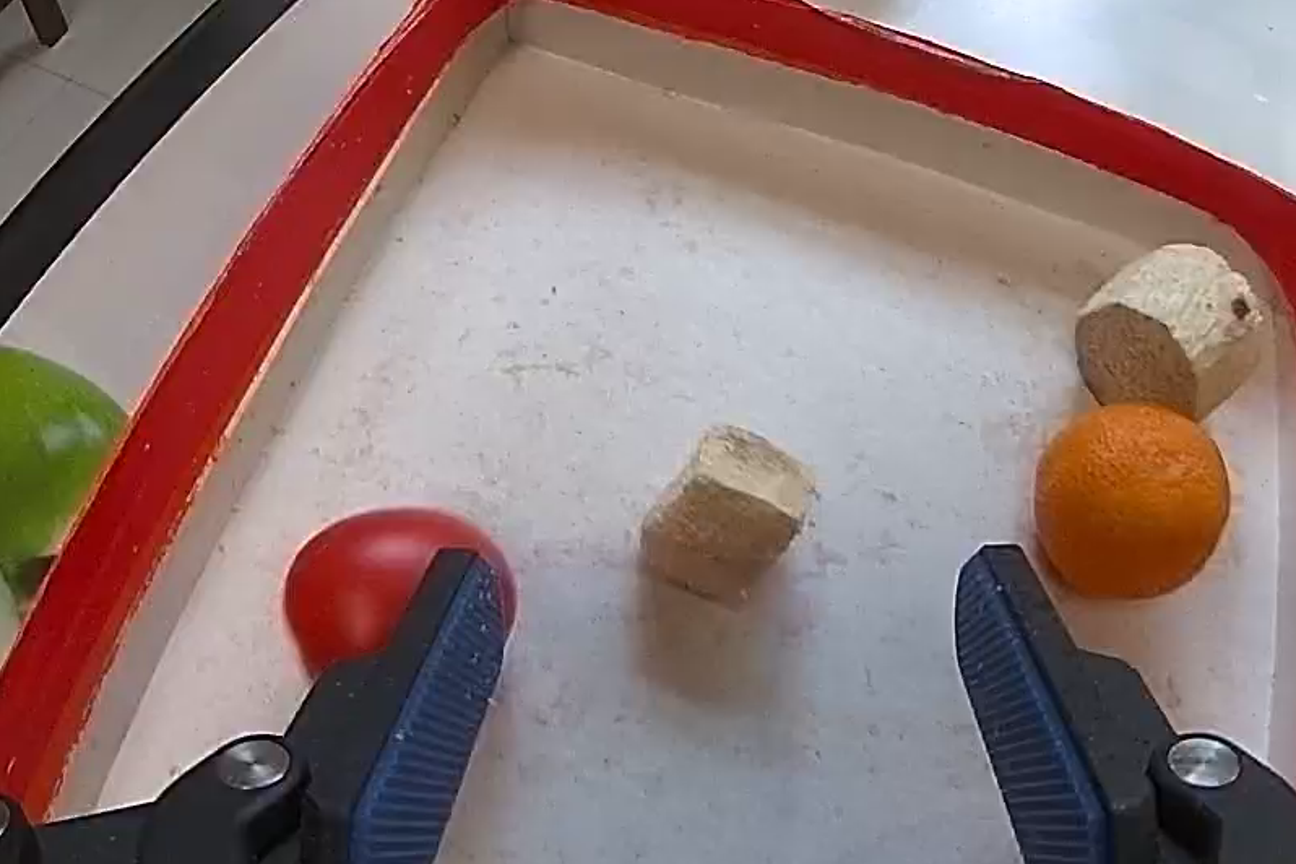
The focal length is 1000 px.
- If the red tomato-like fruit at [367, 580] and the orange at [1131, 499] traded places in a tray, with the red tomato-like fruit at [367, 580] moving to where the orange at [1131, 499] is, which way in the image would the red tomato-like fruit at [367, 580] move, left or right?
A. left B. right
- B.
- If I add a logo on one half, which half keeps it off the larger round chunk at [1171, 328], left or right?
A. right B. left
- B.
- Would a block dropped immediately to the image-right of the red tomato-like fruit at [367, 580] crowd the space between the red tomato-like fruit at [367, 580] and the larger round chunk at [1171, 328]?
A. yes B. no
- A.
